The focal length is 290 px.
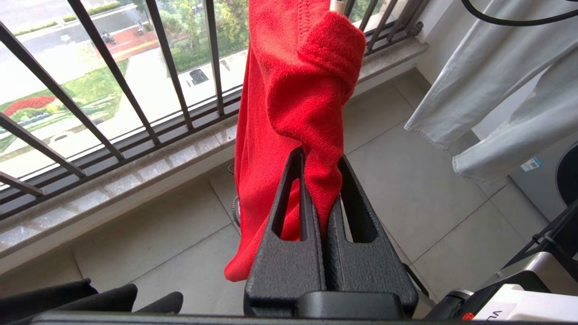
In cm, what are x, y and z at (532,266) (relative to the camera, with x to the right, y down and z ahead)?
(39.1, 16.2, 47.3)

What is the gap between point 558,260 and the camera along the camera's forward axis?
47.7 centimetres

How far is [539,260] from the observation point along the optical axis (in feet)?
1.559

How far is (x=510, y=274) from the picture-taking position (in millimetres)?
494

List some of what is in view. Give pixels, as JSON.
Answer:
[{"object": "tiled floor", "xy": [429, 180]}]

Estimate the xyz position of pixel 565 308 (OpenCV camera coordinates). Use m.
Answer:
(0.343, 0.178, 0.368)

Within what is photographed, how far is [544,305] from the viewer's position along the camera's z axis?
1.282 ft

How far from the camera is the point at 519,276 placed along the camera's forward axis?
47.4cm

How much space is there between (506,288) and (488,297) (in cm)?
3.1

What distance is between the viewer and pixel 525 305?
41.3cm

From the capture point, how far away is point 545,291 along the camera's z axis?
0.451m

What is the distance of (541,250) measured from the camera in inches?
19.45
